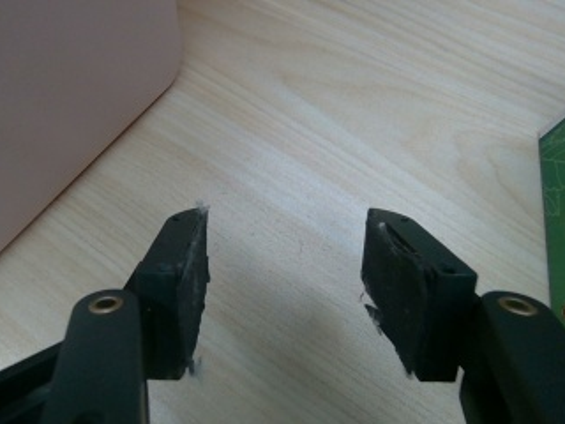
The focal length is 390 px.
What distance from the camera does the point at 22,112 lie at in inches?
3.96

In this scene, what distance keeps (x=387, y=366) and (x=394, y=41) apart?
0.139 metres

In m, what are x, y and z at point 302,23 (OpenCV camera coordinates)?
(0.009, -0.087, 0.179)

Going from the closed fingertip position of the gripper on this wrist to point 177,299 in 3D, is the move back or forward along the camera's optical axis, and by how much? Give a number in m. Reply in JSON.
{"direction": "back", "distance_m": 0.043}

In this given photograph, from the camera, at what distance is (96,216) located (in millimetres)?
131

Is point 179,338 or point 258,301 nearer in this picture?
point 179,338

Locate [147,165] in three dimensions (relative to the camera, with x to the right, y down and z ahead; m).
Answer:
(-0.051, -0.018, 0.141)

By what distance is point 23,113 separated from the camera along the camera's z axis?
10.1cm

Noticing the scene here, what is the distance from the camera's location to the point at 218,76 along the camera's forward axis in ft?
0.529

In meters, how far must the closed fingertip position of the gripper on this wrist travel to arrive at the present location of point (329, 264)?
0.027

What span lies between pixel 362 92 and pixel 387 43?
3.3cm

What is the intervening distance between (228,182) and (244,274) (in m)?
0.035

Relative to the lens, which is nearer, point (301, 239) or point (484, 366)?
point (484, 366)

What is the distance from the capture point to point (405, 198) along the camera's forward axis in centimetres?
14.5

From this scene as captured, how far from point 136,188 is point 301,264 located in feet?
0.214

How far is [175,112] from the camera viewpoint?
15.2cm

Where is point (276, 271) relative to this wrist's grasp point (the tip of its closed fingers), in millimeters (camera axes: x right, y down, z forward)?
(-2, 13, 16)

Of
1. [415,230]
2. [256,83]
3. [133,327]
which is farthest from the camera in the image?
[256,83]

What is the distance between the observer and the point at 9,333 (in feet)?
0.368

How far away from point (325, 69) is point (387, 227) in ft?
0.338

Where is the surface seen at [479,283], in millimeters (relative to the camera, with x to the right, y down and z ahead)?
(66, 24, 134)

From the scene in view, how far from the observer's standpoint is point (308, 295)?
0.127 metres

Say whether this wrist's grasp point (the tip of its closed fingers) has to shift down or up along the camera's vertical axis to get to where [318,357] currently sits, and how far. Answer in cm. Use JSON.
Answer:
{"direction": "down", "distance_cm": 3.8}

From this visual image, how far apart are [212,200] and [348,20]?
0.367 ft

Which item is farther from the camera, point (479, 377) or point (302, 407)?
point (302, 407)

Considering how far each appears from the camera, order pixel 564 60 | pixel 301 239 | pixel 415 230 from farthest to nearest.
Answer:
pixel 564 60 → pixel 301 239 → pixel 415 230

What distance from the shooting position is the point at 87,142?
12.9 cm
